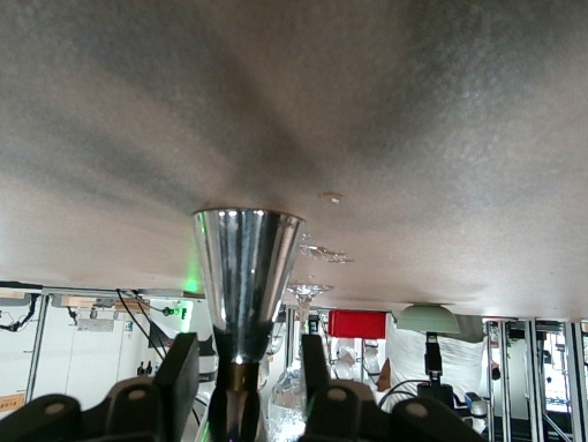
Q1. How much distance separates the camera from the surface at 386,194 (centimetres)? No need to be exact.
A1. 12

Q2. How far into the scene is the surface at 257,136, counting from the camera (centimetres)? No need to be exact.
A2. 8

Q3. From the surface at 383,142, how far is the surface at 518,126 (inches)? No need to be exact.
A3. 1

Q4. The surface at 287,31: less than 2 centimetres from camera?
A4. no

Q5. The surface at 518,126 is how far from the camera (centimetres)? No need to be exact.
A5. 8

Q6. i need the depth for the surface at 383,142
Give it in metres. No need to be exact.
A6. 0.08

